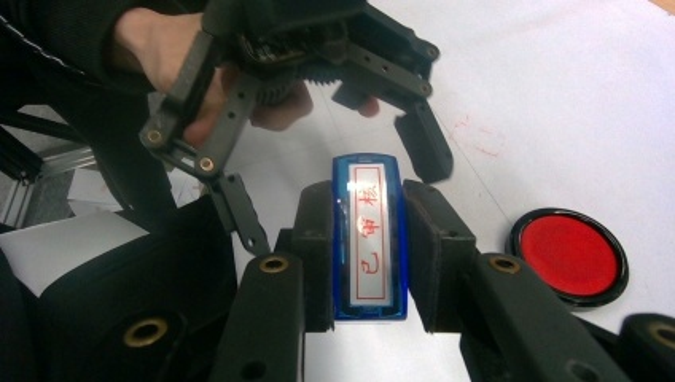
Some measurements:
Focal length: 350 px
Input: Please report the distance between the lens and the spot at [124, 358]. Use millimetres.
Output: About 52mm from the camera.
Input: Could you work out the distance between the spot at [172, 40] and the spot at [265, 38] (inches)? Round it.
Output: Roughly 3in.
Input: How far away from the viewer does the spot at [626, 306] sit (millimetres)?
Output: 209mm from the camera.
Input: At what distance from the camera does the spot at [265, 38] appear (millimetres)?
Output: The spot at [265, 38] sits about 146mm away.
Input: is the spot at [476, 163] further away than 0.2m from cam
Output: yes
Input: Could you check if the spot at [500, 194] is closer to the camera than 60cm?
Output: yes
